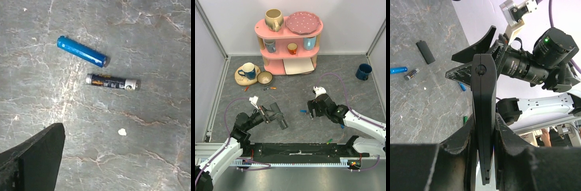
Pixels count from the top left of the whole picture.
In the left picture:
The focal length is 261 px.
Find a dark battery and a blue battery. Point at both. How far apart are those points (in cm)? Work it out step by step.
Dark battery: pixel (112, 81), depth ~ 21.3 cm
Blue battery: pixel (82, 50), depth ~ 21.4 cm
Offset across the image ~ 3.6 cm
Depth offset = 21.4 - 21.3 = 0.1 cm
Straight-line distance = sqrt(offset across the image**2 + depth offset**2) = sqrt(3.6**2 + 0.1**2) = 3.6 cm
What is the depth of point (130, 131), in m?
0.227
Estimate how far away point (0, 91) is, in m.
0.235
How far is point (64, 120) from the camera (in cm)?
23.2
